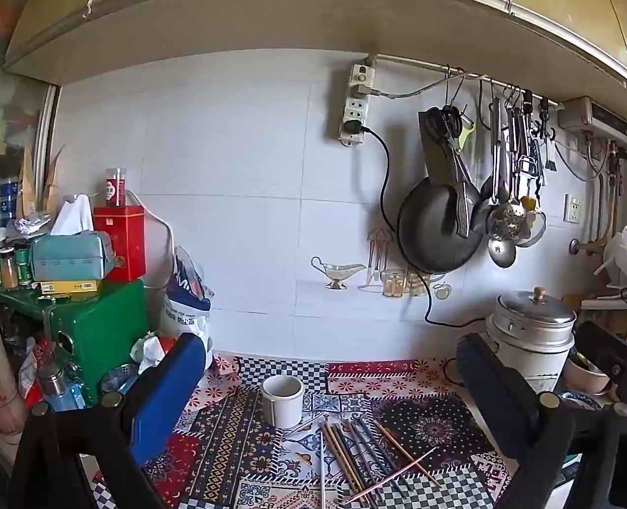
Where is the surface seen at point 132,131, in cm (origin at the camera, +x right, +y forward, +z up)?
(-51.4, 68.4, 34.0)

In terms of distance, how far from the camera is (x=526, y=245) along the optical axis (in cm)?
65.9

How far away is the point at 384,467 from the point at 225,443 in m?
0.320

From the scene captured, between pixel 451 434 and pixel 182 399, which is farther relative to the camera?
pixel 451 434

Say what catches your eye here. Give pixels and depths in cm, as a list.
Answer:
- green box [95,327]: 51.3 cm
- pan [438,228]: 63.2 cm
- white mug [282,399]: 55.2 cm
- metal steamer pot [534,327]: 53.2 cm

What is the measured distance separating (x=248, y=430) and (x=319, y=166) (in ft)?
2.040

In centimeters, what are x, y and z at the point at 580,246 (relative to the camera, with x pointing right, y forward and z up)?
(87.2, 70.2, 2.3)

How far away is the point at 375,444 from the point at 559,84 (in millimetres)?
962

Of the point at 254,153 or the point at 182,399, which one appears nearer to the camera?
the point at 182,399

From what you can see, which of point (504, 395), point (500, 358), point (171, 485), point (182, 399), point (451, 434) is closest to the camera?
point (504, 395)

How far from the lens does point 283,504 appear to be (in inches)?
14.83

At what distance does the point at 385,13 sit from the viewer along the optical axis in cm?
42.3

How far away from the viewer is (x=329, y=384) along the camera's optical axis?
749mm

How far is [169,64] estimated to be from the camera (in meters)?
0.644

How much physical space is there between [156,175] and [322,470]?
0.789 m

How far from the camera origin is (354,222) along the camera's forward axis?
0.723m

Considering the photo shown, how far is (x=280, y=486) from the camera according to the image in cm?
41.6

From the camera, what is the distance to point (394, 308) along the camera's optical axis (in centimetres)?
76.5
